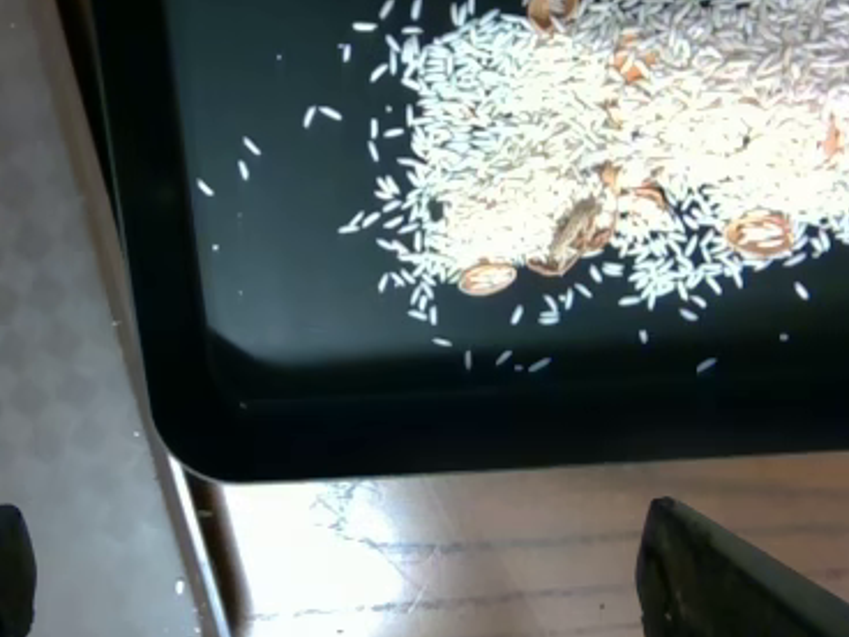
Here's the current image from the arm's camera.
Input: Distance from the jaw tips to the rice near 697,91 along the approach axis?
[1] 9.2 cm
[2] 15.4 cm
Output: 2
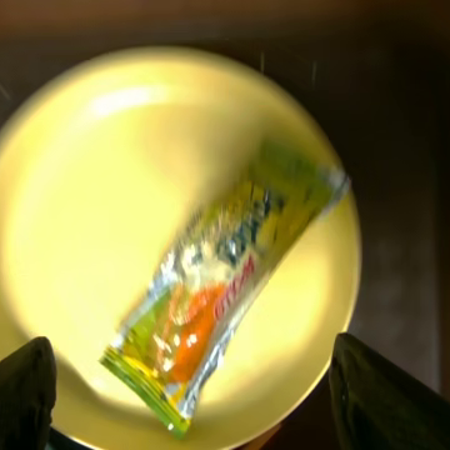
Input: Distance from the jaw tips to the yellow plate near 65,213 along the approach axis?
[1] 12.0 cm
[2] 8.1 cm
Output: 1
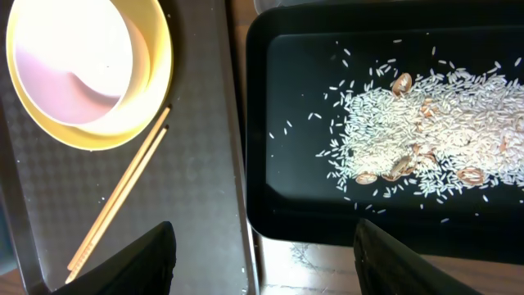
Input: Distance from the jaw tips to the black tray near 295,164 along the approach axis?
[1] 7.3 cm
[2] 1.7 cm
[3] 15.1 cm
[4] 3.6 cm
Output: 3
